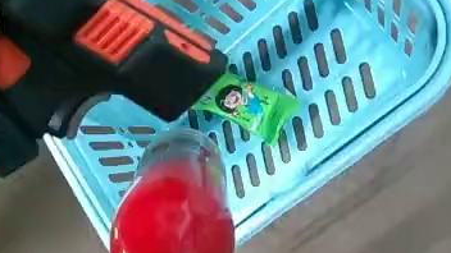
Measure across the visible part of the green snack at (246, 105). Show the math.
Physical size ≈ 4.4 cm
Edges: (238, 123), (256, 85)
Size in pixels = sqrt((256 - 238)^2 + (123 - 85)^2) = 42 px
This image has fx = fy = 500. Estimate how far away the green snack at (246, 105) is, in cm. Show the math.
Depth = focal length * physical size / size in pixels = 500 * 4.4 / 42 = 52.4 cm
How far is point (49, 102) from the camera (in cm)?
21.7
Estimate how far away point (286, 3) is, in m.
0.537
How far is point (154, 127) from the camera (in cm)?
58.7
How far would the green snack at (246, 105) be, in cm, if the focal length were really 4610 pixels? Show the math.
Depth = focal length * physical size / size in pixels = 4610 * 4.4 / 42 = 483.0 cm
